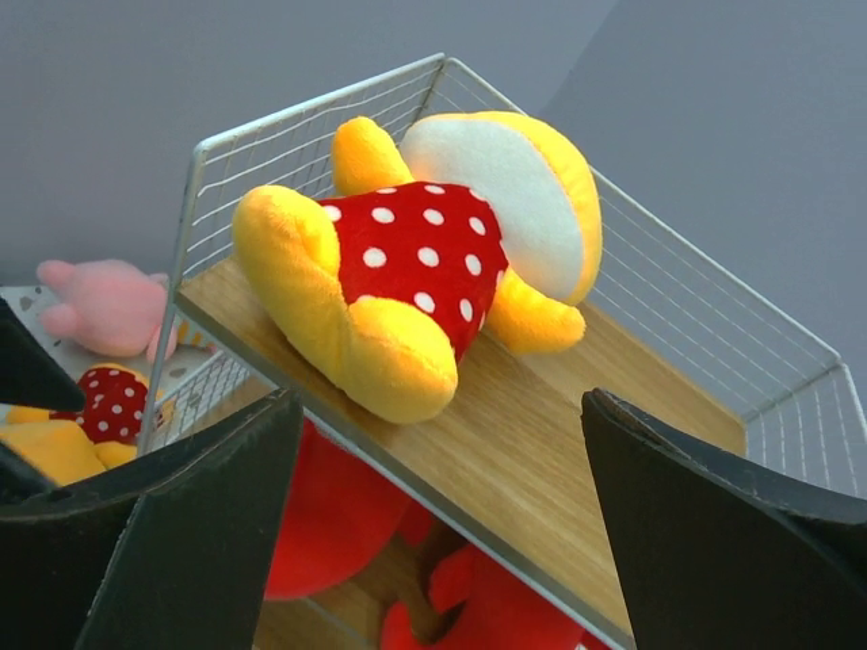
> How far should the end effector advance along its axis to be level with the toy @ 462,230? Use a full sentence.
The approach depth from the fingertips to the toy @ 462,230 is about 8.3 centimetres.
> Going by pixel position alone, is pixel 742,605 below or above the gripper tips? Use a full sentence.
In the image, pixel 742,605 is below the gripper tips.
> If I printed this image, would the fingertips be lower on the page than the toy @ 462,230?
Yes.
